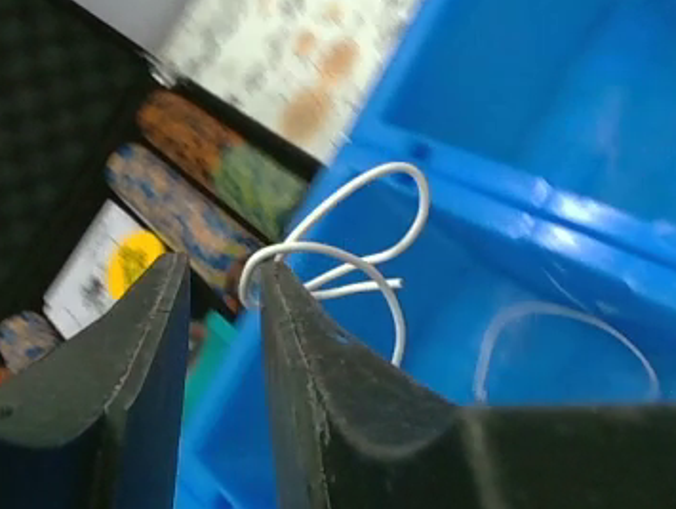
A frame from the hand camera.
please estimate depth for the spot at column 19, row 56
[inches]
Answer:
18.2 in
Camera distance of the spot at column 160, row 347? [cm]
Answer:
9.8 cm
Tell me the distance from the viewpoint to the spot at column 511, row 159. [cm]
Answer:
37.0 cm
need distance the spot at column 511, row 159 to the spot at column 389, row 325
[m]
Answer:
0.099 m
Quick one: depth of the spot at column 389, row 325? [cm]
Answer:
35.4 cm
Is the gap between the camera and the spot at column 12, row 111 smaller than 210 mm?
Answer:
no
